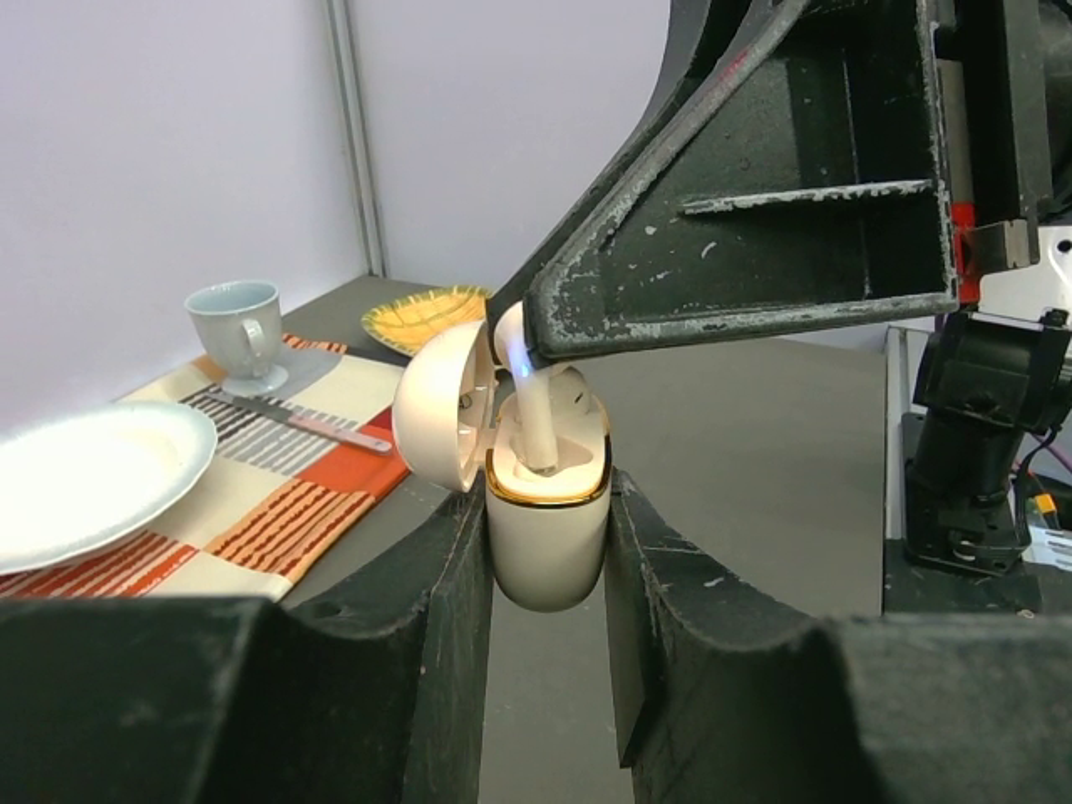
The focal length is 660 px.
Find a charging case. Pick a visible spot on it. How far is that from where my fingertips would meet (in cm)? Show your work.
Where the fingertips would meet: at (548, 487), depth ≈ 14.9 cm
Charging case: at (545, 518), depth ≈ 10.8 cm
Forward = object depth - fingertip depth = 10.8 - 14.9 = -4.1 cm
Right of the fingertips ≈ -0.1 cm
Down from the fingertips ≈ 0.0 cm
Straight-line distance = √(forward² + right² + down²) = √((-4.1)² + (-0.1)² + 0.0²) = 4.1 cm
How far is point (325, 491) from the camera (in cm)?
51.1
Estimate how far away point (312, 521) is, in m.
0.48
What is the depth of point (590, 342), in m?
0.11
